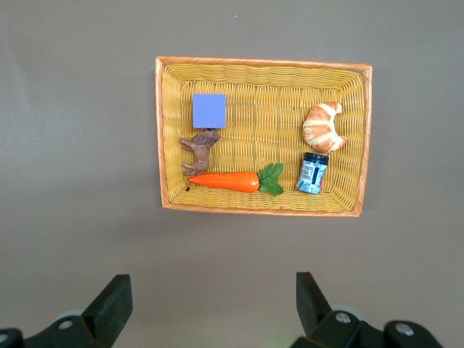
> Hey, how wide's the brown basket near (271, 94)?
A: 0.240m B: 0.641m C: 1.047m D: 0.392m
D
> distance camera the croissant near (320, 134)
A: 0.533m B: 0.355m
A
